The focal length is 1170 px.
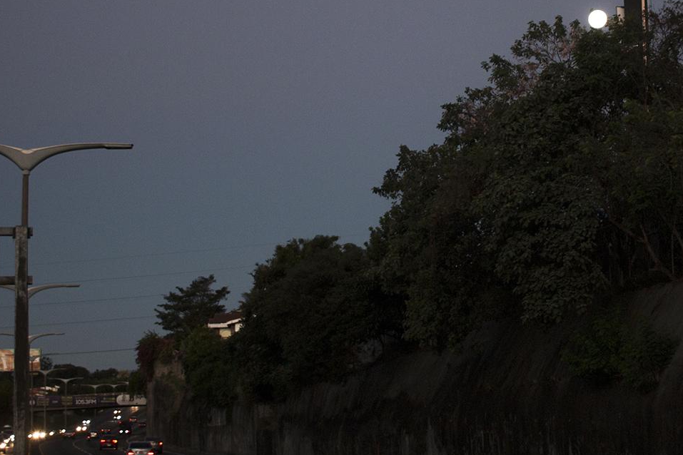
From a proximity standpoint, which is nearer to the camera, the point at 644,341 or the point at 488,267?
the point at 644,341

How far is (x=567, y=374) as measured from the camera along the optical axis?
3293 cm

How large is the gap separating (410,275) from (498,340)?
440cm

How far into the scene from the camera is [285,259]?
7924 cm

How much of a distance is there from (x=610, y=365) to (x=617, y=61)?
28.4 ft

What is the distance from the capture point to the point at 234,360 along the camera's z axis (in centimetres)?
7756

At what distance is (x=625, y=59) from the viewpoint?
3280 centimetres

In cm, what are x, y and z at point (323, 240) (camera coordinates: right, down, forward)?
(-121, 87, 8031)

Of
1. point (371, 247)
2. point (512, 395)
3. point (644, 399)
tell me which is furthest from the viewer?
point (371, 247)

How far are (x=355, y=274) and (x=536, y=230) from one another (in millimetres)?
25675

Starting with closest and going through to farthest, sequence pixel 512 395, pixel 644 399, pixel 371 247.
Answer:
pixel 644 399 < pixel 512 395 < pixel 371 247

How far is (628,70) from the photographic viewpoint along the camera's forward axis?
33.1 metres

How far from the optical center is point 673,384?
2746 cm

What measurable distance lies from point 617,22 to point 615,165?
608cm

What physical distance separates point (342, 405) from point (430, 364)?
1088 centimetres

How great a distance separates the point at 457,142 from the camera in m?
40.6

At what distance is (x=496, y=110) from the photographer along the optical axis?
116 feet

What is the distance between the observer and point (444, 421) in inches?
1650

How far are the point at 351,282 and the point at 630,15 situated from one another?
82.0 feet

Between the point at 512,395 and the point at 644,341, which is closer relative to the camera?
the point at 644,341

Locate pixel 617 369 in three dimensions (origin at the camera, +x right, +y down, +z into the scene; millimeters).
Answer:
(6903, 3535, 29652)

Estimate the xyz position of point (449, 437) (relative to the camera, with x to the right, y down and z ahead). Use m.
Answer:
(3.72, 7.21, 41.19)

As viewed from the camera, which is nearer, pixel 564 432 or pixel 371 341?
pixel 564 432
